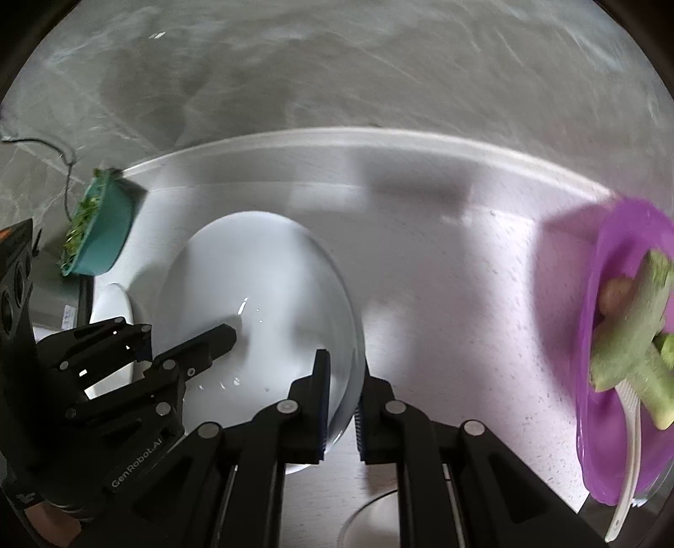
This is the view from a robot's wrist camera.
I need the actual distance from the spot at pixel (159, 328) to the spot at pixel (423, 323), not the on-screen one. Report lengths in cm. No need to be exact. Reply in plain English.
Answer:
The spot at pixel (423, 323) lies at a distance from the spot at pixel (159, 328) of about 19 centimetres.
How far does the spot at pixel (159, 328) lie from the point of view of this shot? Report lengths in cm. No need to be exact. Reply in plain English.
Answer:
Measured from the camera, the spot at pixel (159, 328) is 13 centimetres away.
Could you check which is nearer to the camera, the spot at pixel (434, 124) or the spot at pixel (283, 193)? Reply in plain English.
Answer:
Of the spot at pixel (434, 124) and the spot at pixel (283, 193), the shallower in depth is the spot at pixel (434, 124).
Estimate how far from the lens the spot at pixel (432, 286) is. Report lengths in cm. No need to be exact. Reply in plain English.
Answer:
The spot at pixel (432, 286) sits 19 centimetres from the camera.
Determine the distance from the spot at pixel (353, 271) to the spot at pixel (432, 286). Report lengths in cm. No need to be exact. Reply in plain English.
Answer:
The distance separating the spot at pixel (353, 271) and the spot at pixel (432, 286) is roughly 7 centimetres.
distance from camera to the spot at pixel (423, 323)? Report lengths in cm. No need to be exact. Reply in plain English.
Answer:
Along the camera's viewing axis, the spot at pixel (423, 323) is 19 centimetres out.
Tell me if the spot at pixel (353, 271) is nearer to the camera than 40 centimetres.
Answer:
Yes
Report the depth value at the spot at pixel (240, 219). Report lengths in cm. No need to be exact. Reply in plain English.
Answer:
Along the camera's viewing axis, the spot at pixel (240, 219) is 13 centimetres out.
